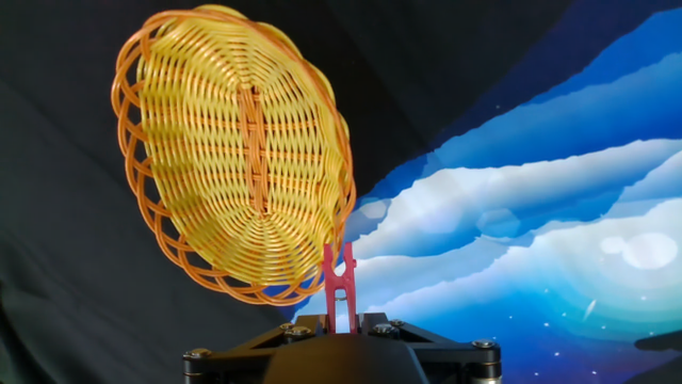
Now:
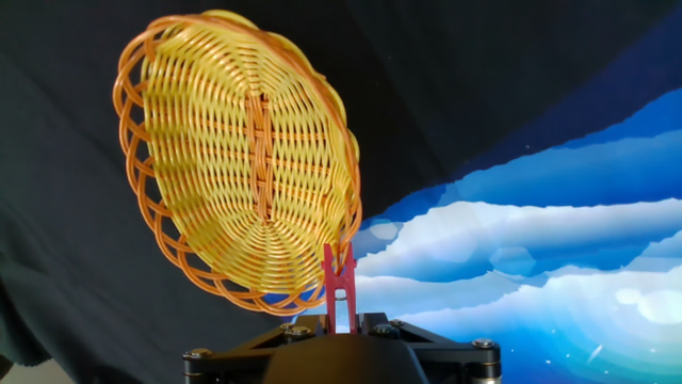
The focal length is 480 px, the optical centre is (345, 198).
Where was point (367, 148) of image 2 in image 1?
[351, 128]
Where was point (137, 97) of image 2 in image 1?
[134, 97]
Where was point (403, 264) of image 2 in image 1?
[396, 241]
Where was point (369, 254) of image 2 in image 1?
[362, 235]
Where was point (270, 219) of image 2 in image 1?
[266, 212]
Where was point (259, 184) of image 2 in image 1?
[254, 177]
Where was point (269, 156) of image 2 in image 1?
[262, 149]
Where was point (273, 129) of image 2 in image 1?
[265, 121]
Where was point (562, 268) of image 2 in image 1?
[545, 224]
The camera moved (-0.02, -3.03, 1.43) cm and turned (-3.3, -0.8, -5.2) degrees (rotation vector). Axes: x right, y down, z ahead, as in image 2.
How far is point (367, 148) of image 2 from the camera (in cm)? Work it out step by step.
Match in image 1: (351, 128)
Lens distortion: small
Without the rotation = (351, 128) rotated by (3.3, 0.8, 5.2) degrees = (365, 101)
Disparity in y = 101 - 148 = -47 px
Pixels from centre = 101 - 198 = -97 px
Depth = (focal length * move down - pixels from centre * move ahead) / disparity = (480 * (-3.03) - (-97) * 1.43) / (-47) = (-1454.4 - (-138.71)) / (-47) = -1315.69 / (-47) = 28.0 cm
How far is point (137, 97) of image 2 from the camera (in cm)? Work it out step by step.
Match in image 1: (134, 97)
Lens distortion: small
Without the rotation = (134, 97) rotated by (3.3, 0.8, 5.2) degrees = (150, 50)
Disparity in y = 50 - 97 = -47 px
Pixels from centre = 50 - 198 = -148 px
Depth = (focal length * move down - pixels from centre * move ahead) / disparity = (480 * (-3.03) - (-148) * 1.43) / (-47) = (-1454.4 - (-211.64)) / (-47) = -1242.76 / (-47) = 26.4 cm
